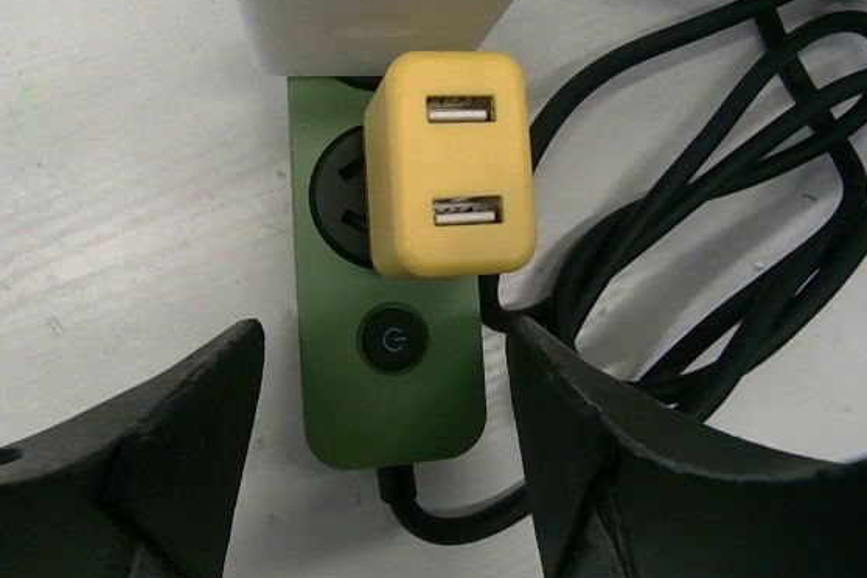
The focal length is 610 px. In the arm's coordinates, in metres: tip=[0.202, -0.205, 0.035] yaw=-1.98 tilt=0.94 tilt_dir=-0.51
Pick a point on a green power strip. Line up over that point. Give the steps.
Green power strip: at (376, 410)
Spot straight below the gripper: (386, 330)
Gap right in the picture: about -0.003 m
Gap up in the picture: about -0.019 m
Picture right, in the arm's axes = (cos(yaw), sin(yaw)) = (cos(-1.98), sin(-1.98)) = (-0.398, -0.917)
Picture up, in the arm's axes = (-sin(yaw), cos(yaw)) = (0.917, -0.398)
Move = gap right * picture right + gap up * picture up = -0.003 * (-0.398, -0.917) + (-0.019) * (0.917, -0.398) = (-0.016, 0.010) m
New position = tip + move = (0.202, -0.205) + (-0.016, 0.010) = (0.186, -0.195) m
Distance to move = sqrt((-0.016)^2 + 0.010^2) = 0.019 m
Lined up before moving (within 0.02 m)? 0.019 < 0.02, so yes
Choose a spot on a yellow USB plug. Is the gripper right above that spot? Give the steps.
Yellow USB plug: at (446, 115)
Spot straight below the gripper: (386, 330)
Gap right in the picture: about 0.005 m
Gap up in the picture: about 0.040 m
Picture right, in the arm's axes = (cos(yaw), sin(yaw)) = (cos(-1.98), sin(-1.98)) = (-0.398, -0.917)
Picture up, in the arm's axes = (-sin(yaw), cos(yaw)) = (0.917, -0.398)
Move = gap right * picture right + gap up * picture up = 0.005 * (-0.398, -0.917) + 0.040 * (0.917, -0.398) = (0.035, -0.021) m
New position = tip + move = (0.202, -0.205) + (0.035, -0.021) = (0.237, -0.226) m
Distance to move = sqrt(0.035^2 + (-0.021)^2) = 0.041 m
Lined up (within 0.02 m)? 0.041 >= 0.02, so no
